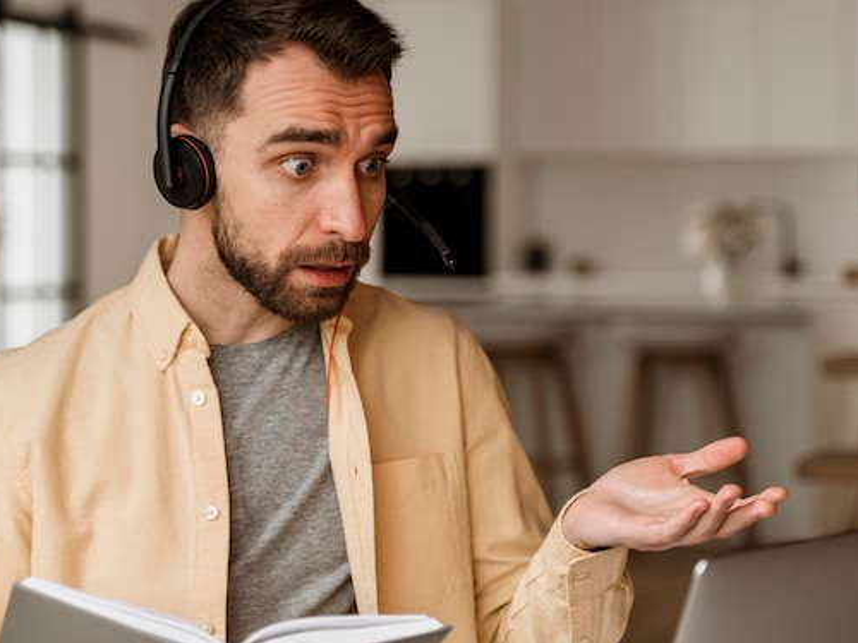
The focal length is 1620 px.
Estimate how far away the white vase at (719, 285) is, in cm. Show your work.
Opposite edges: (698, 282), (745, 282)
Actual size ≈ 21.1 cm
Size in the image = 745 − 698 = 47 px
Distance = focal length × actual size ÷ size in the image = 1620 × 21.1 ÷ 47 = 727.3 cm
